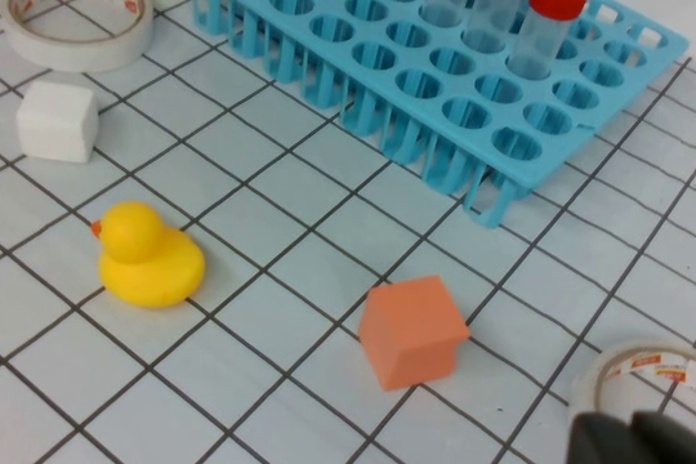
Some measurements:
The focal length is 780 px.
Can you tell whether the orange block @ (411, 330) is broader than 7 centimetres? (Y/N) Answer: N
